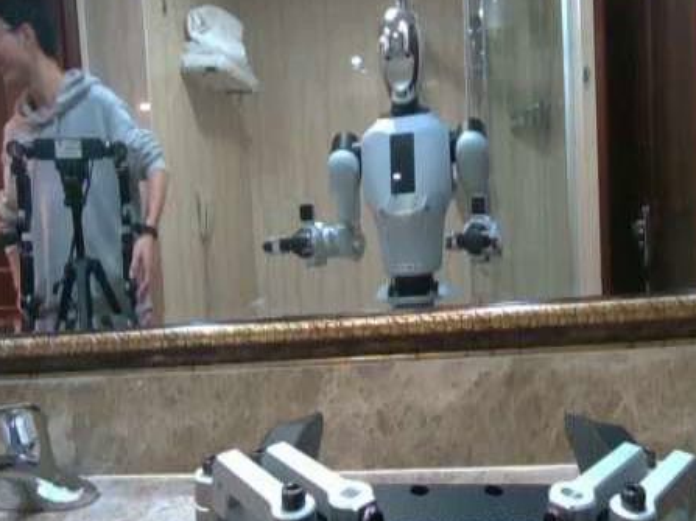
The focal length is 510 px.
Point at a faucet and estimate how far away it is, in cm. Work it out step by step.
Pixel: (28, 475)
Edges: (15, 405), (15, 510)
Span in pixels = 510 − 405 = 105 px
Real span ≈ 14.3 cm
Distance from the camera = focal length × real span ÷ span in pixels = 510 × 14.3 ÷ 105 = 69.5 cm
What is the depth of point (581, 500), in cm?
12.7
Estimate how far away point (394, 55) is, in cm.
132.5
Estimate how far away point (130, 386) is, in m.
0.792
